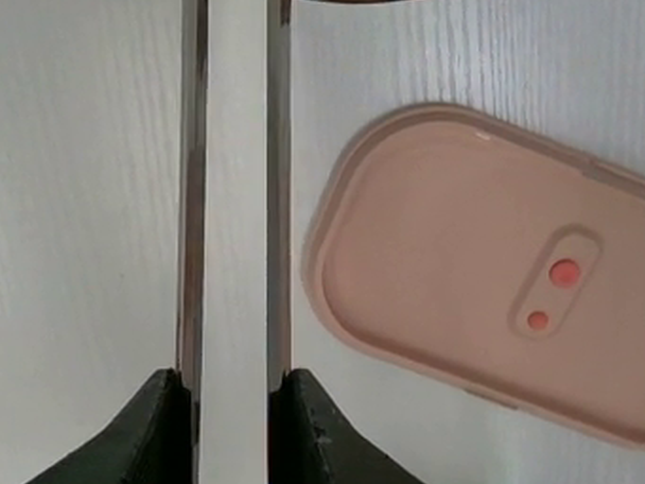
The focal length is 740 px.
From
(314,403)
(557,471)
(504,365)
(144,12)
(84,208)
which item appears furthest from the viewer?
(557,471)

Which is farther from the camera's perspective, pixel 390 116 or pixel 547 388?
pixel 547 388

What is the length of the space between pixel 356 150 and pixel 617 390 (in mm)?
147

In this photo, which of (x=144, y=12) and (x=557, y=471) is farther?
(x=557, y=471)

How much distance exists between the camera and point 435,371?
0.995 feet

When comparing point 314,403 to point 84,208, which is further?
point 84,208

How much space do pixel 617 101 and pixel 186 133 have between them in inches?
6.08

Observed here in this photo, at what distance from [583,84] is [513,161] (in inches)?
1.40

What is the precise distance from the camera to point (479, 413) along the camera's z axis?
316 millimetres

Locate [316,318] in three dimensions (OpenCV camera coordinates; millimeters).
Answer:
(-3, 31, 301)

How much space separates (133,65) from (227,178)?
54mm

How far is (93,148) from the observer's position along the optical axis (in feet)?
0.902

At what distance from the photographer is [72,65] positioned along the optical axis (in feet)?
0.867

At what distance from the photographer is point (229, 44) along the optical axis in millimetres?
263

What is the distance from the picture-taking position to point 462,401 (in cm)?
31.4

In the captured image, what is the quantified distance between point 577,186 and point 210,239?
0.452ft

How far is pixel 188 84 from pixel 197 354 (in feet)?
0.362

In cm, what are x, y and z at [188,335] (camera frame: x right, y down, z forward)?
(-5.5, 3.8, 29.6)

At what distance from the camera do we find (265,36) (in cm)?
26.3

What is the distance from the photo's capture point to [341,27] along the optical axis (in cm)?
26.3

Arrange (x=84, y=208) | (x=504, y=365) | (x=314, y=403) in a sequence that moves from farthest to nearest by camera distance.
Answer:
(x=504, y=365)
(x=84, y=208)
(x=314, y=403)

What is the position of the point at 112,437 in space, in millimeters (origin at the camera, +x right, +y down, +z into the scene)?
(-29, 27, 100)

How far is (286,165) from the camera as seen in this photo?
277 millimetres
